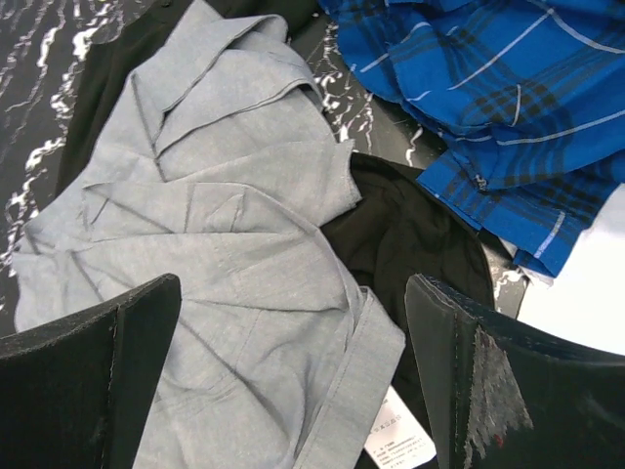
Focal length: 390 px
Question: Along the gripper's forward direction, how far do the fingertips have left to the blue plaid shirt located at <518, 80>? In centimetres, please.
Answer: 17.8

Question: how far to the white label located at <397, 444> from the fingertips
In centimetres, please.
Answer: 20.5

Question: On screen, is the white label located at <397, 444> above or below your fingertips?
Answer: Below

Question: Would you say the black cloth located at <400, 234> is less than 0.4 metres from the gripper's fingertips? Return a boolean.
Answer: True

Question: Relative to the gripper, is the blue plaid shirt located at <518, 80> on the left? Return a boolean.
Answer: False

